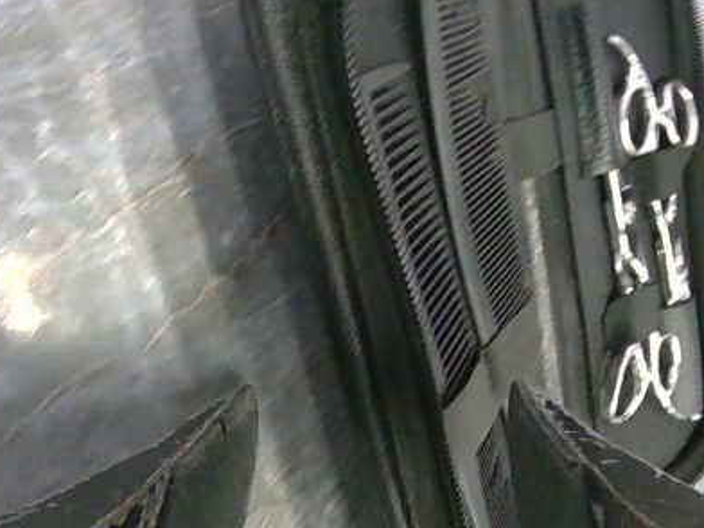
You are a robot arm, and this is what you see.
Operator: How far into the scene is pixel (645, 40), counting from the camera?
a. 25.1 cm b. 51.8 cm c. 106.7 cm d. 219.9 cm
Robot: a
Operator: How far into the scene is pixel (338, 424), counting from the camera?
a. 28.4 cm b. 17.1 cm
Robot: b
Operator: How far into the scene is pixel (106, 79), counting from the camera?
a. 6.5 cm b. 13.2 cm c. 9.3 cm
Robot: b
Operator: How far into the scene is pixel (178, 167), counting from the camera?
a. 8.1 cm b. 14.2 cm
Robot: b
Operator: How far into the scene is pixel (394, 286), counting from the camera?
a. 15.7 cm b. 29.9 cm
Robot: a
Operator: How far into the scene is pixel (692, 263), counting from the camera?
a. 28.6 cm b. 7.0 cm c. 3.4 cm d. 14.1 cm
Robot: a
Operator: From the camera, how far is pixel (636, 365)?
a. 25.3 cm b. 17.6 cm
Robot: a
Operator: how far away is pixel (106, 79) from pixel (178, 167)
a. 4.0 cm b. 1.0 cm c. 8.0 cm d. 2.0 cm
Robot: d
